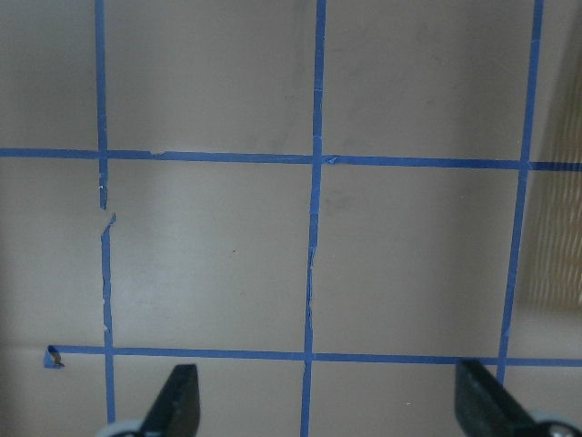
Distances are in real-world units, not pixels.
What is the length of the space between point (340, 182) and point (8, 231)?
0.394 m

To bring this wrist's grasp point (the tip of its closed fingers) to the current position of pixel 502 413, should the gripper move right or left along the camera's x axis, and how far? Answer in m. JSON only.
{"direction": "right", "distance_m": 0.044}

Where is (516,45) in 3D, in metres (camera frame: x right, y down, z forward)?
(0.246, -0.190, 0.463)

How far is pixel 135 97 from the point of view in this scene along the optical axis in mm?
473

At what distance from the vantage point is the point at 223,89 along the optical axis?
0.471 meters

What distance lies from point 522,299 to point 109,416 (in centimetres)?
52.9

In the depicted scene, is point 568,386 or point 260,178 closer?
point 260,178

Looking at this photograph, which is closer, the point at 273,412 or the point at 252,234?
the point at 252,234

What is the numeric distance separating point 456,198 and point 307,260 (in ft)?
0.610

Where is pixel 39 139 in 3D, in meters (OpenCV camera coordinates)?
(-0.288, -0.090, 0.480)

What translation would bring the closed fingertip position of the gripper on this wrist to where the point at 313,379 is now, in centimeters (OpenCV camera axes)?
(1.3, 14.0, 36.2)

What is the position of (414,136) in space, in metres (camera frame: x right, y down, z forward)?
(0.137, -0.093, 0.478)

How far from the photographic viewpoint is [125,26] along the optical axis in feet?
1.514

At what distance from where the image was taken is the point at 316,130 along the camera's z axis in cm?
47.8

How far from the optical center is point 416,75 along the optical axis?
468 millimetres

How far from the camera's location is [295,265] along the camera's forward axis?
50.1 centimetres

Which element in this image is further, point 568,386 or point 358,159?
point 568,386

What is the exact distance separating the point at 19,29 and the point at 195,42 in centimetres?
19.6

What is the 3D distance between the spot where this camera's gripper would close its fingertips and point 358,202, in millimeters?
344

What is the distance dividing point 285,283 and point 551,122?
0.355 m

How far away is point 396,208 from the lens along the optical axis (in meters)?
0.490

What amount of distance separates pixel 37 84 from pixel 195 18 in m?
0.191

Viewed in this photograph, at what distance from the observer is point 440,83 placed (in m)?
0.469

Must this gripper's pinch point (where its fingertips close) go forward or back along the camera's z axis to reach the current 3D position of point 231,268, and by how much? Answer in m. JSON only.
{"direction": "forward", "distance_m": 0.342}

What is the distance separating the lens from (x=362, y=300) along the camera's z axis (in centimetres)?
50.7
